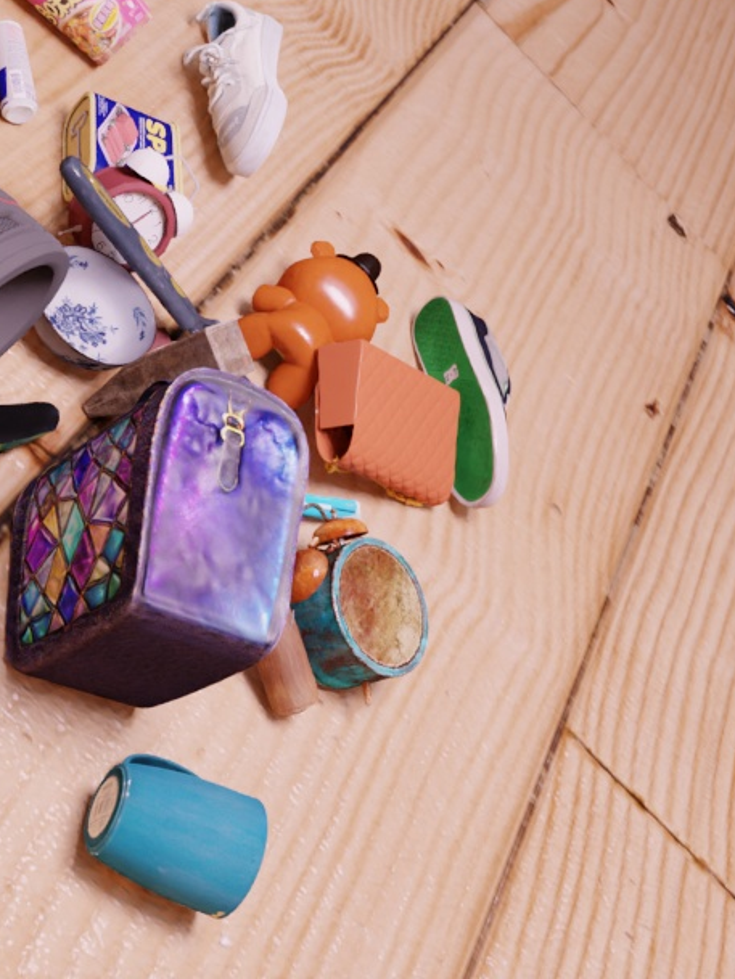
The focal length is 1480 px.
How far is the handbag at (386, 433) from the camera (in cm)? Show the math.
Edges: (321, 347), (444, 502)
Real size across the view ≈ 17.7 cm
Size in pixels = √((444 - 321)² + (502 - 347)²) = 198 px
Depth = focal length · real size / size in pixels = 1480 · 17.7 / 198 = 132.3 cm
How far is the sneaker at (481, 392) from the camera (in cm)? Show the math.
Edges: (442, 296), (496, 501)
Real size across the view ≈ 20.5 cm
Size in pixels = √((496 - 442)² + (501 - 296)²) = 212 px
Depth = focal length · real size / size in pixels = 1480 · 20.5 / 212 = 143.1 cm
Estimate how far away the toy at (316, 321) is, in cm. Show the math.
Edges: (265, 383), (381, 268)
Real size across the view ≈ 14.8 cm
Size in pixels = √((381 - 265)² + (383 - 268)²) = 163 px
Depth = focal length · real size / size in pixels = 1480 · 14.8 / 163 = 134.4 cm
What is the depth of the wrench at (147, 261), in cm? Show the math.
Edges: (66, 156), (176, 375)
Real size across the view ≈ 20.4 cm
Size in pixels = √((176 - 66)² + (375 - 156)²) = 245 px
Depth = focal length · real size / size in pixels = 1480 · 20.4 / 245 = 123.2 cm
